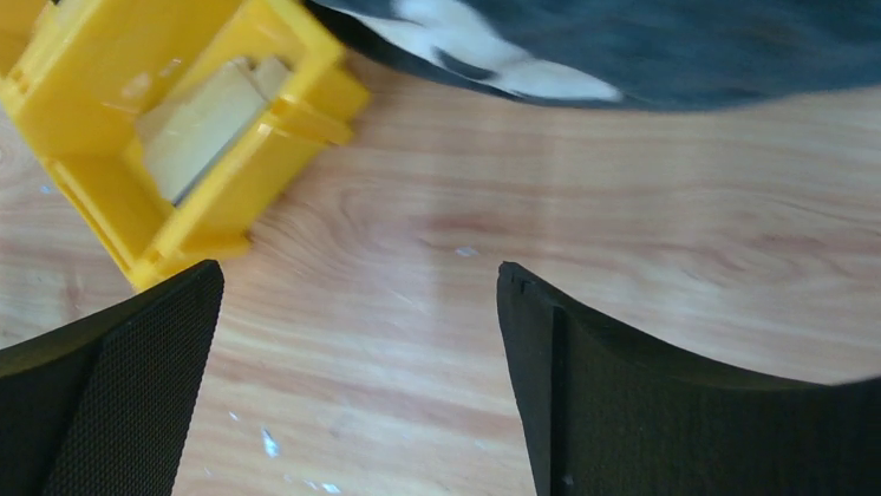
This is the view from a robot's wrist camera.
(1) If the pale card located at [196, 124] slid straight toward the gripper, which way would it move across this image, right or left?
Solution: right
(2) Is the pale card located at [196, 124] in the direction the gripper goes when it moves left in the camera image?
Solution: yes
